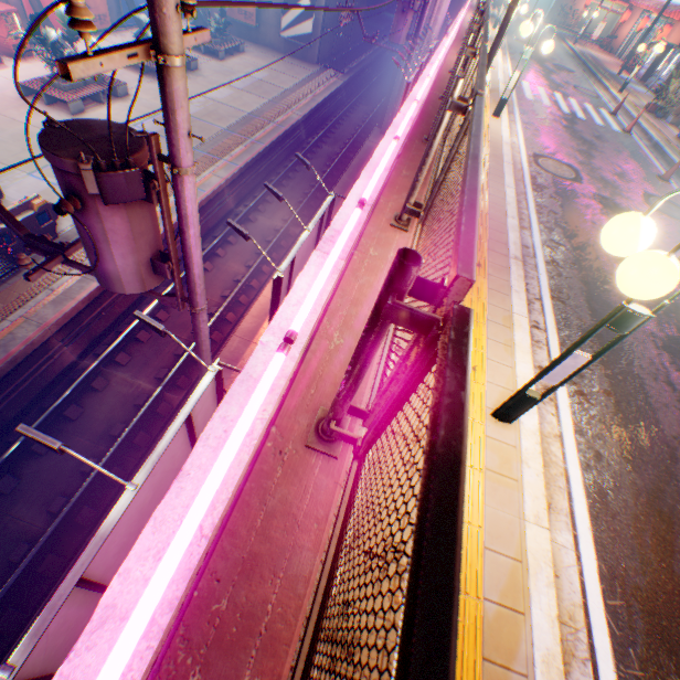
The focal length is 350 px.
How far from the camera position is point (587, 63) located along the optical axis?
79.4 ft

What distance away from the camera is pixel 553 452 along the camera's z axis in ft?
12.6

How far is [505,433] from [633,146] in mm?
15688

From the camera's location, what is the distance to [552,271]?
245 inches

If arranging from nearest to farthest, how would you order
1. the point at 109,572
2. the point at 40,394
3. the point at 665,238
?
the point at 109,572
the point at 665,238
the point at 40,394

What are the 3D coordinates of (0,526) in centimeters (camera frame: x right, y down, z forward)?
(-758, 415, 791)

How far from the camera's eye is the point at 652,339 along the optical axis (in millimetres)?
5596

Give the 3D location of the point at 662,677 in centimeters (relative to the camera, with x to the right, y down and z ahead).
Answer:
(250, 261, 278)

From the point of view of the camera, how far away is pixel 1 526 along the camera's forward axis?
7918mm

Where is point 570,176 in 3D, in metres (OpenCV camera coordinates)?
(6.23, -4.44, 9.53)

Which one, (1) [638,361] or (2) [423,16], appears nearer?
(1) [638,361]

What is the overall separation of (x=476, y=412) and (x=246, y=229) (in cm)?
1502

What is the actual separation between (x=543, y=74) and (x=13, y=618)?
94.0ft

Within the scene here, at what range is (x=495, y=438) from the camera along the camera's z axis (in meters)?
3.53

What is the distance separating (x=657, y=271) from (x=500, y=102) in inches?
438

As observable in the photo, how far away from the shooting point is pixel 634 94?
20022 mm

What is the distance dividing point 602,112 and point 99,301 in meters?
22.1

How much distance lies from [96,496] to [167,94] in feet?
31.1

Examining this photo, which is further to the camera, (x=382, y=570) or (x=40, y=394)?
(x=40, y=394)

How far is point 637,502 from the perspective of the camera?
3.69m

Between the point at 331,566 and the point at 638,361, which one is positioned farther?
the point at 638,361

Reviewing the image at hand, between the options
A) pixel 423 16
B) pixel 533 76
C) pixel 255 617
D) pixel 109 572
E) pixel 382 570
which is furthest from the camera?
pixel 533 76

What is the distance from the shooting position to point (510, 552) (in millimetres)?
2887
